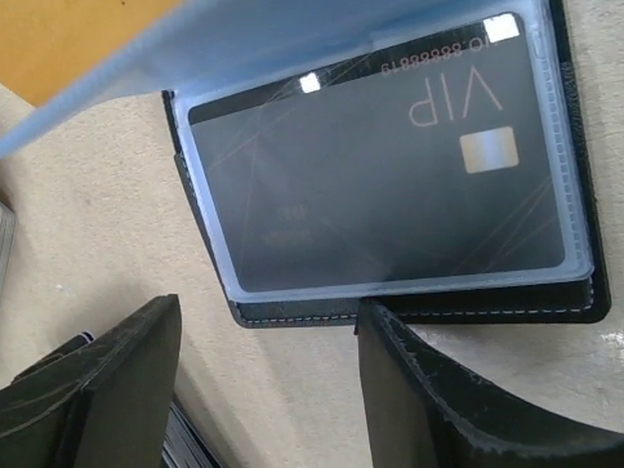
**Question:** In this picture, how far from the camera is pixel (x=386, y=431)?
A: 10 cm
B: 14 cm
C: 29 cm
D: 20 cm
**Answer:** A

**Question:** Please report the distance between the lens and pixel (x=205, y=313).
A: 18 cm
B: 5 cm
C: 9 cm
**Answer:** A

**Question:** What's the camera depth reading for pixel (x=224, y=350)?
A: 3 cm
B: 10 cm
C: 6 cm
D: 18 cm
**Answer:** D

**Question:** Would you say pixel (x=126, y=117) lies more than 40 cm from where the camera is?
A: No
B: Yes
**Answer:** A

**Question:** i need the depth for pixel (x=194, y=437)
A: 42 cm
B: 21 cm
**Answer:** B

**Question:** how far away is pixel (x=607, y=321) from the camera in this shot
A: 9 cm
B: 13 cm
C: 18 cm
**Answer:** B

